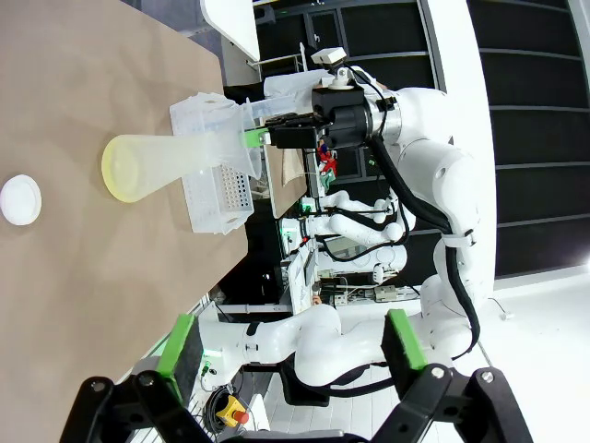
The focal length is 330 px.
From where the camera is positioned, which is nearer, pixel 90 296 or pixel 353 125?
pixel 90 296

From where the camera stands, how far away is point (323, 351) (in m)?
0.725

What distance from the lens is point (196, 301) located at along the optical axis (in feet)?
2.143

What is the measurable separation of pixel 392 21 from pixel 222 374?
17.459ft

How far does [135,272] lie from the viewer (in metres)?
0.475

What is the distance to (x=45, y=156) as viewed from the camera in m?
0.312

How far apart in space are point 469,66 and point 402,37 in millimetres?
1165

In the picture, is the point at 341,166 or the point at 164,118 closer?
the point at 164,118

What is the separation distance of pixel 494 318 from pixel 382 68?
3.958 metres

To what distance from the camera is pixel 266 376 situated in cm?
331.6

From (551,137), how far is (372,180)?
3002 millimetres

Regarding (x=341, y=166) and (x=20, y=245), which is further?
(x=341, y=166)

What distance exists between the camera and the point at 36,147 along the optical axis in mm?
296

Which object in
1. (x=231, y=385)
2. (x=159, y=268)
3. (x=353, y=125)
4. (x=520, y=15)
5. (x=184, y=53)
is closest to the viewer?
(x=353, y=125)

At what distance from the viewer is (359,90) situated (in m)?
0.439

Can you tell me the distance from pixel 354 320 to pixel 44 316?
4.417 metres

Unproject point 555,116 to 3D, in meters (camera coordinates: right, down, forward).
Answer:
(4.010, -1.692, 3.794)

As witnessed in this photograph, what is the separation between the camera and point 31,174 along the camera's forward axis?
0.953 feet

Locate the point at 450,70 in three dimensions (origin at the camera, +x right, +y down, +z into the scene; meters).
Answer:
(2.193, -2.195, 3.980)

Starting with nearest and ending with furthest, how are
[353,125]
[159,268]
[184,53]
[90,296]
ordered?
[90,296], [353,125], [159,268], [184,53]

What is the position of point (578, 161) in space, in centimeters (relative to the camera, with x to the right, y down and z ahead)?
(454.0, -105.4, 385.5)

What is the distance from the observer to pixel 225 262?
813 millimetres

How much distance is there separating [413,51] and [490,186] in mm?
2365
